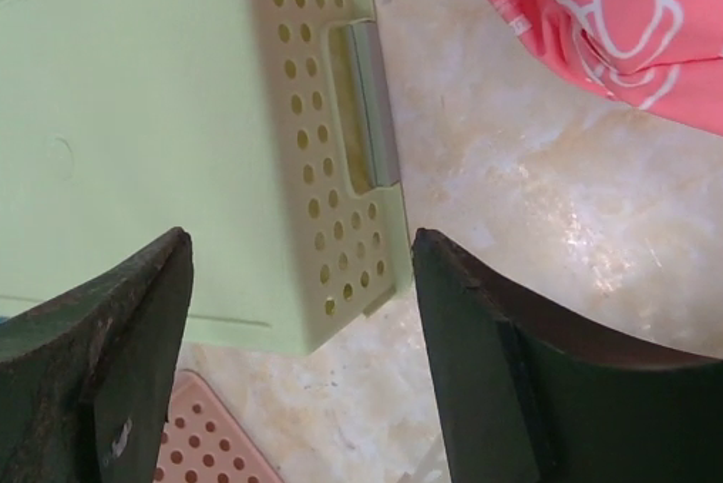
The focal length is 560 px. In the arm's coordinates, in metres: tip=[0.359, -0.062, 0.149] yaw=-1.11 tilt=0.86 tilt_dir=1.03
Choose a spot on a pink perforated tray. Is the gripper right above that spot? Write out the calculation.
Pink perforated tray: at (211, 460)
Where the gripper would land: (461, 163)
Offset right in the image ≈ -0.146 m
Offset up in the image ≈ -0.206 m
Image right, in the arm's axes = (cos(yaw), sin(yaw)) = (cos(-1.11), sin(-1.11)) = (0.445, -0.896)
Image up, in the arm's axes = (-sin(yaw), cos(yaw)) = (0.896, 0.445)
Move = offset right × image right + offset up × image up = -0.146 × (0.445, -0.896) + (-0.206) × (0.896, 0.445) = (-0.250, 0.039) m
Goal = tip + move = (0.359, -0.062) + (-0.250, 0.039) = (0.109, -0.023) m
Length of the move = √((-0.250)² + 0.039²) = 0.253 m
Lined up (within 0.02 m)? 0.253 ≥ 0.02, so no
